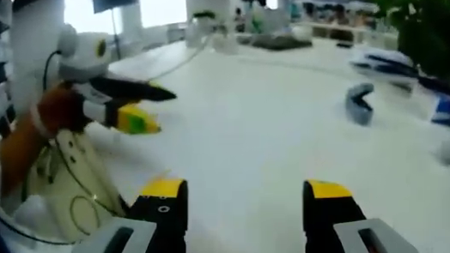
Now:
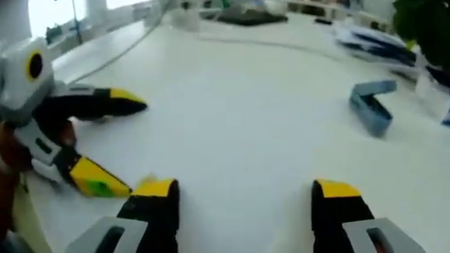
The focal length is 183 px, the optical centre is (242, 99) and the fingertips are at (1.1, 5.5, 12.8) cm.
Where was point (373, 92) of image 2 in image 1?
[360, 93]
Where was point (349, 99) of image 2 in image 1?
[345, 103]
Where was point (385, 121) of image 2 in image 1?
[368, 115]
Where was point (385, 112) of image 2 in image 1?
[369, 109]
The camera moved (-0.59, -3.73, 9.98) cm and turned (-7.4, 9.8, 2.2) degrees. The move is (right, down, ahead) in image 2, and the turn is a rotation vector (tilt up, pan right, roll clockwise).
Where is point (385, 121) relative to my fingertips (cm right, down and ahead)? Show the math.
Match in image 1: (368, 115)
Lens distortion: too large to triangulate
Estimated depth ≈ 14.3 cm
Right of the camera ≈ 14.5 cm
Down from the camera ≈ 2.3 cm
Offset = (right, down, depth) − fingertips = (14.5, 2.3, 14.3) − (1.1, 5.5, 12.8) = (13.4, -3.2, 1.5) cm
Between the fingers? no
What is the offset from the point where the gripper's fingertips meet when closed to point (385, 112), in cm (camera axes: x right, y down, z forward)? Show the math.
Match in image 1: (369, 109)
Lens distortion: too large to triangulate
Estimated depth ≈ 15.2 cm
Right of the camera ≈ 15.3 cm
Down from the camera ≈ 1.5 cm
Offset = (right, down, depth) − fingertips = (15.3, 1.5, 15.2) − (1.1, 5.5, 12.8) = (14.2, -4.0, 2.4) cm
Between the fingers? no
